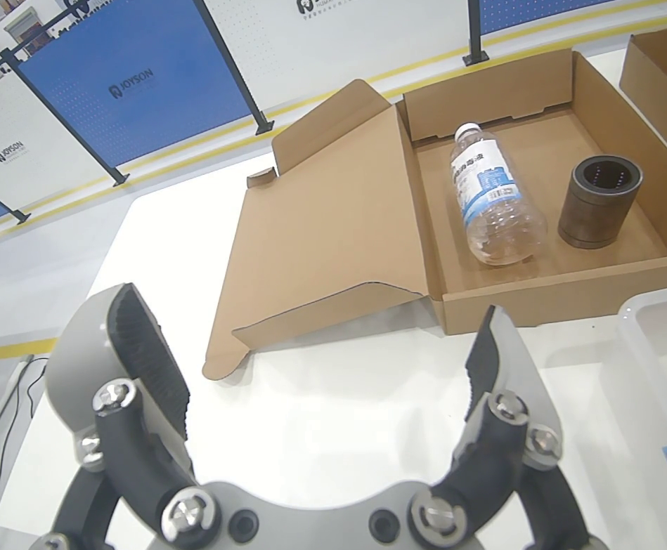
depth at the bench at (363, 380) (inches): 12.5
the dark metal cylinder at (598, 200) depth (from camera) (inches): 11.0
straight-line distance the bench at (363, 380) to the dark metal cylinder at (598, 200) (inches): 9.9
